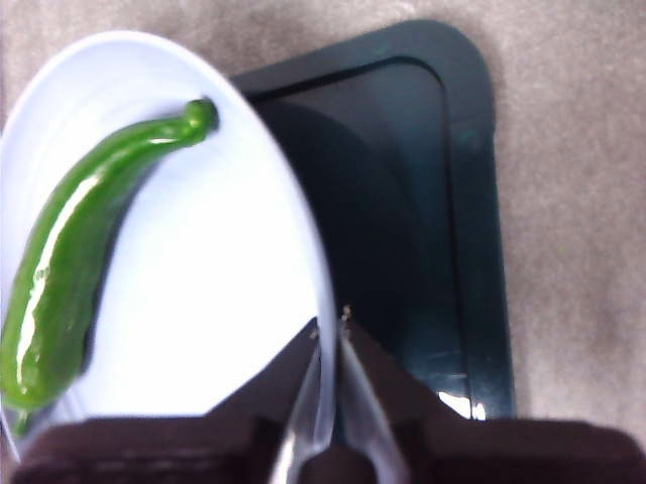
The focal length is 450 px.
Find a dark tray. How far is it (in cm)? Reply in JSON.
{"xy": [380, 116], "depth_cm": 14.8}
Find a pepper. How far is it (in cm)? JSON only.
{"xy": [64, 264], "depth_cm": 17.8}
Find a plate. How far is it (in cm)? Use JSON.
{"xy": [218, 276], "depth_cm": 16.4}
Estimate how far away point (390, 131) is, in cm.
14.6
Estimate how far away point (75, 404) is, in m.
0.211
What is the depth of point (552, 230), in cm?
12.9
